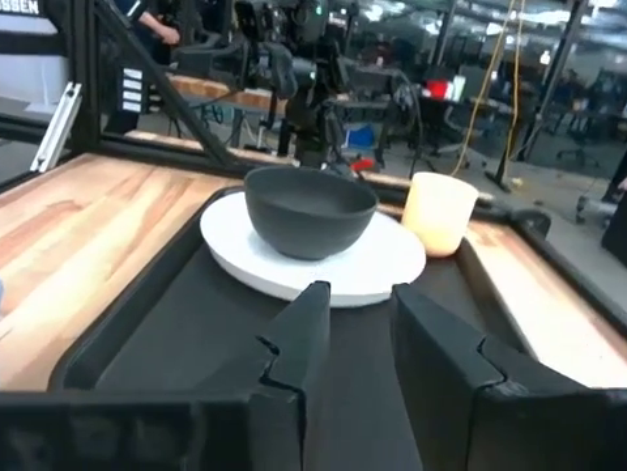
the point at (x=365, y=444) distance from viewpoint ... 28 centimetres.
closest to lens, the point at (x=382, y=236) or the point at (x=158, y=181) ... The point at (x=382, y=236).
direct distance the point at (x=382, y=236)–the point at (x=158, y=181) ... 34 centimetres.
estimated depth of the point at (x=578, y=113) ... 425 centimetres.
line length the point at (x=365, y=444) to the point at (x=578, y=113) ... 501 centimetres.
